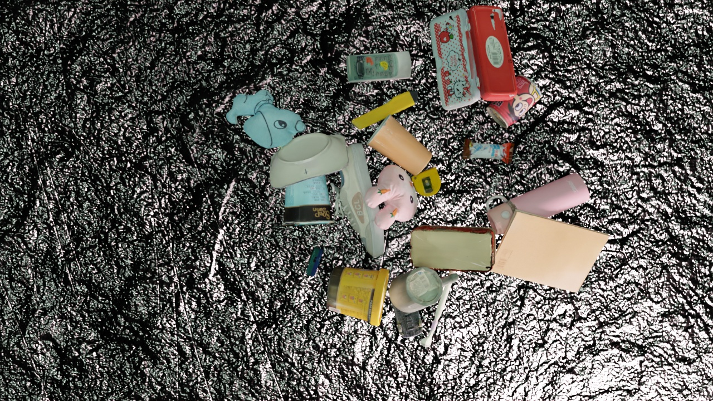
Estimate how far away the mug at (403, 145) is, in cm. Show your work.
Edges: (376, 128), (428, 162)
Real span ≈ 13.0 cm
Apparent span = √((428 − 376)² + (162 − 128)²) = 62 px
Focal length ≈ 510 px
Depth = focal length × real span / apparent span = 510 × 13.0 / 62 = 106.9 cm
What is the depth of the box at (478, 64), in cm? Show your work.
Edges: (474, 5), (490, 101)
Real span ≈ 19.4 cm
Apparent span = √((490 − 474)² + (101 − 5)²) = 97 px
Depth = focal length × real span / apparent span = 510 × 19.4 / 97 = 102.0 cm
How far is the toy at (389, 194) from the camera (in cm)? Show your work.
Edges: (383, 167), (408, 220)
Real span ≈ 11.8 cm
Apparent span = √((408 − 383)² + (220 − 167)²) = 59 px
Depth = focal length × real span / apparent span = 510 × 11.8 / 59 = 102.0 cm
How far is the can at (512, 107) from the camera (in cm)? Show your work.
Edges: (533, 82), (495, 121)
Real span ≈ 11.2 cm
Apparent span = √((533 − 495)² + (121 − 82)²) = 54 px
Depth = focal length × real span / apparent span = 510 × 11.2 / 54 = 105.8 cm
